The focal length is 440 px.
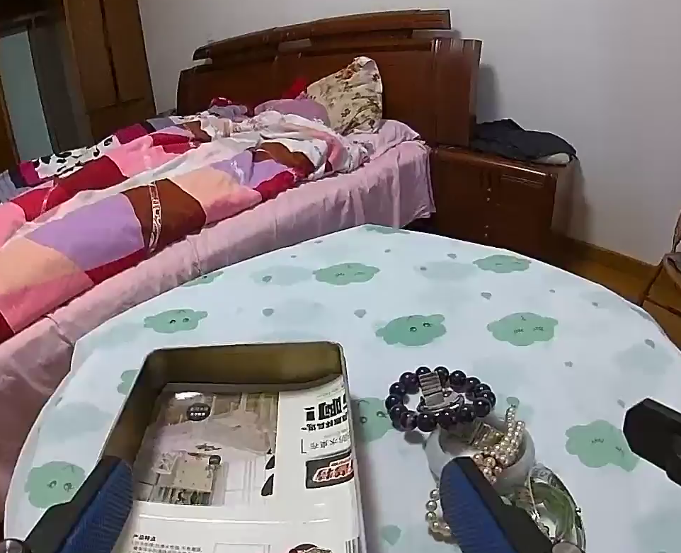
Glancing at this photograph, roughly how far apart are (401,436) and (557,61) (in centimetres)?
187.4

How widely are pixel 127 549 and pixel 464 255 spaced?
454mm

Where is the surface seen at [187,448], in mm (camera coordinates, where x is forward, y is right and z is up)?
(274, -106, -119)

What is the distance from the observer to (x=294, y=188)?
4.330ft

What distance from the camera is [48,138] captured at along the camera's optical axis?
3.21 metres

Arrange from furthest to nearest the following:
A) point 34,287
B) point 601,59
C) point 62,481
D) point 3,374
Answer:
point 601,59 → point 34,287 → point 3,374 → point 62,481

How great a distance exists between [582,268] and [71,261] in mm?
1874

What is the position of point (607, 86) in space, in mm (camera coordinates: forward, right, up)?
(1462, 1133, 834)

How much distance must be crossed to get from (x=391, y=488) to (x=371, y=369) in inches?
4.67

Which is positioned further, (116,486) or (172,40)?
(172,40)

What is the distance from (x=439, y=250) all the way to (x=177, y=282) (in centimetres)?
63.5

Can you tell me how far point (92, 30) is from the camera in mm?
2622

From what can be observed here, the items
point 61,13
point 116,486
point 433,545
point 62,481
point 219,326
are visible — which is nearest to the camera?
point 116,486

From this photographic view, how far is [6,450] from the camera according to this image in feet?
2.03

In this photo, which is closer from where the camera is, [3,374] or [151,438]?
[151,438]

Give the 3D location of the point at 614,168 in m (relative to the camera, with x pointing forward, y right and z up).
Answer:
(1.589, 1.198, 0.510)

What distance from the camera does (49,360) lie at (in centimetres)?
69.7

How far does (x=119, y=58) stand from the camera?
9.548 ft

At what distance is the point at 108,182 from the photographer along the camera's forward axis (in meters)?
1.11

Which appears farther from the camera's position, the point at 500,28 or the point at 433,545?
the point at 500,28

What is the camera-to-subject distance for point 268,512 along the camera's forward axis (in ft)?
0.76

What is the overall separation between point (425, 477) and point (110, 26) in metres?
3.80

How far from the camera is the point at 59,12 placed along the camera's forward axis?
2.33 metres
